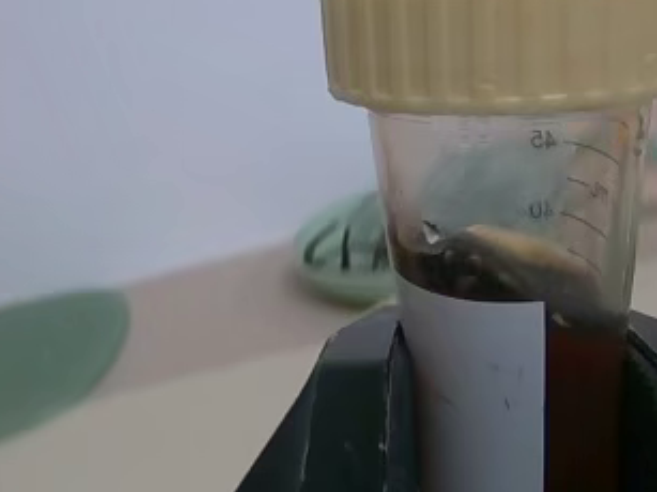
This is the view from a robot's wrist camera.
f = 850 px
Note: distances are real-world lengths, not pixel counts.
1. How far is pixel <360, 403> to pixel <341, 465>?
approximately 0.8 cm
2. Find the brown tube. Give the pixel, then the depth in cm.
<499, 390>, 7.5 cm
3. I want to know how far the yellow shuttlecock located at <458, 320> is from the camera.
I can't spot any yellow shuttlecock.
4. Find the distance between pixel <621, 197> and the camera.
approximately 7.3 cm
